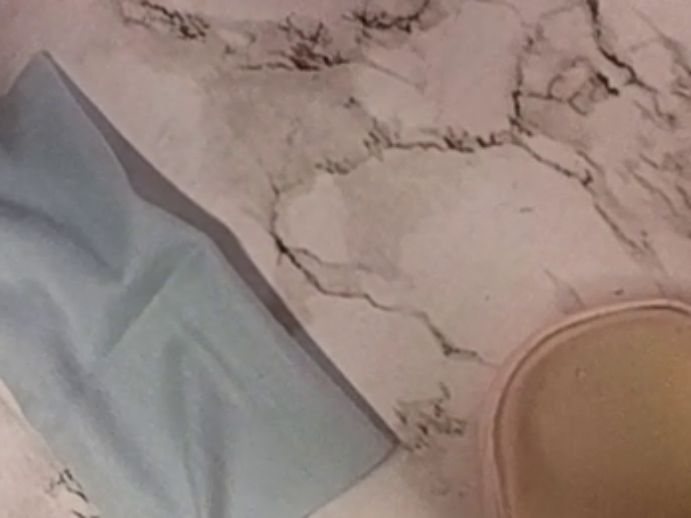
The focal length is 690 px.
Going straight from the cloth at (144, 343) to the open pink case at (672, 503) covers 13 centimetres.
The depth of the open pink case at (672, 503) is 13 centimetres.
Relative to the camera, the cloth at (144, 343) sits at a depth of 16 centimetres.
The camera is separated from point (443, 250) by 15 centimetres.
The distance from the camera to point (686, 283) is 15 centimetres.
By my estimate, point (245, 212) is 16 centimetres from the camera.
